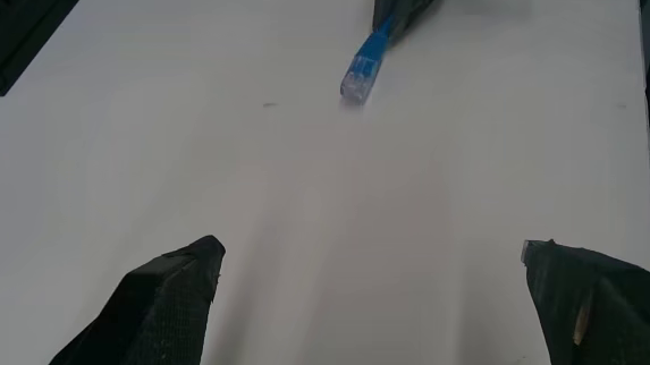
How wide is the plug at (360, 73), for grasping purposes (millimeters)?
~13 mm.
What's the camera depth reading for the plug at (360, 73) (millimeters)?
~202 mm.
